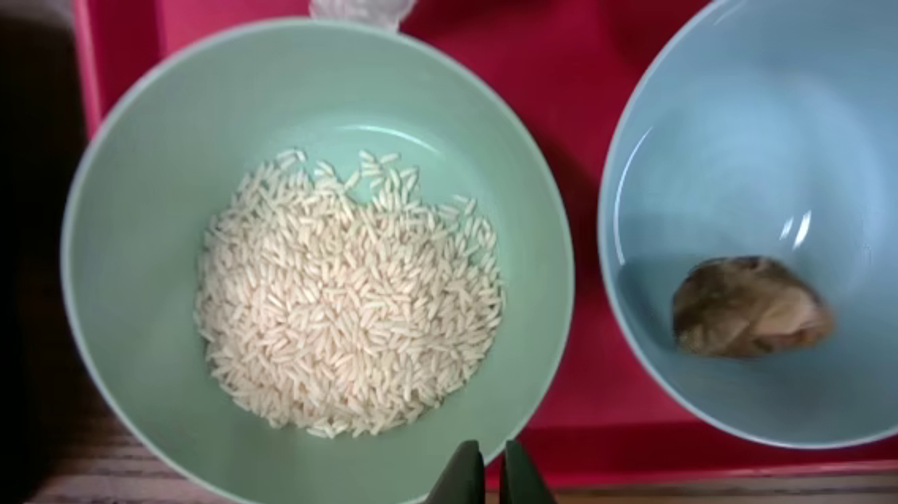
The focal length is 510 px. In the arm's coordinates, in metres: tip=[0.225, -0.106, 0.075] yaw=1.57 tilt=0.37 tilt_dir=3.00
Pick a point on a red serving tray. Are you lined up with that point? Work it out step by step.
Red serving tray: pixel (562, 52)
Where the gripper would land: (482, 382)
Offset right in the picture ≈ 0.025 m
Offset up in the picture ≈ 0.102 m
Picture right, in the arm's axes = (cos(yaw), sin(yaw)) = (cos(1.57), sin(1.57)) = (0.001, 1.000)
Picture up, in the arm's axes = (-sin(yaw), cos(yaw)) = (-1.000, 0.001)
Move = offset right × picture right + offset up × picture up = 0.025 × (0.001, 1.000) + 0.102 × (-1.000, 0.001) = (-0.102, 0.025) m
Goal = tip + move = (0.225, -0.106) + (-0.102, 0.025) = (0.123, -0.081) m
Distance to move = √((-0.102)² + 0.025²) = 0.105 m
Lined up (within 0.02 m)? 0.105 ≥ 0.02, so no
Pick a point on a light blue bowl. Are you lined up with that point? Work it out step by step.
Light blue bowl: pixel (807, 150)
Where the gripper would land: (482, 382)
Offset right in the picture ≈ 0.107 m
Offset up in the picture ≈ 0.073 m
Picture right, in the arm's axes = (cos(yaw), sin(yaw)) = (cos(1.57), sin(1.57)) = (0.001, 1.000)
Picture up, in the arm's axes = (-sin(yaw), cos(yaw)) = (-1.000, 0.001)
Move = offset right × picture right + offset up × picture up = 0.107 × (0.001, 1.000) + 0.073 × (-1.000, 0.001) = (-0.073, 0.107) m
Goal = tip + move = (0.225, -0.106) + (-0.073, 0.107) = (0.152, 0.001) m
Distance to move = √((-0.073)² + 0.107²) = 0.130 m
Lined up (within 0.02 m)? 0.130 ≥ 0.02, so no
